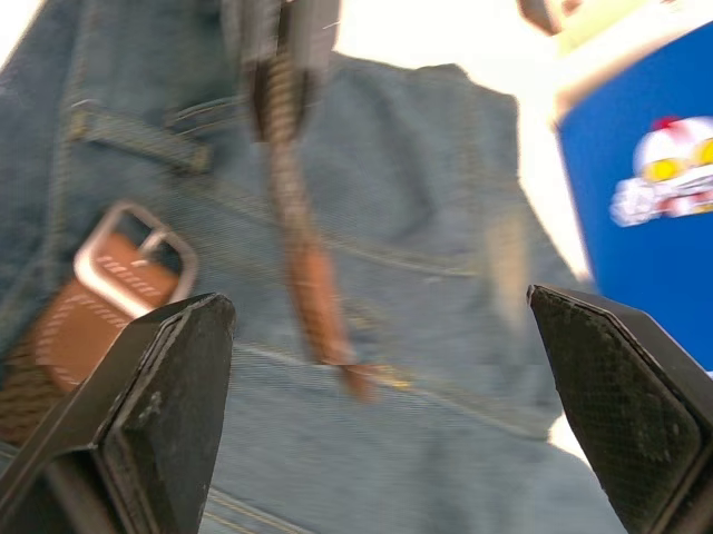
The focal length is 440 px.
Q1. Which one is less deep in the scene, the spot at column 585, row 261 or the spot at column 174, row 196?
A1. The spot at column 174, row 196

Q2. Which one is less deep in the scene, the spot at column 404, row 329 or the spot at column 173, row 231?
A2. The spot at column 173, row 231

Q3. Which one is less deep in the scene, the spot at column 339, row 462 or the spot at column 481, row 174?
A3. The spot at column 339, row 462

Q4. Estimate the camera's range to the spot at column 357, row 65. A rough figure will do. Spell it out.
A4. Twenty-nine centimetres

Q5. What distance is there between the spot at column 357, row 65 and the spot at column 173, row 231? A rough figure will do. Spell it out.
A5. Seventeen centimetres

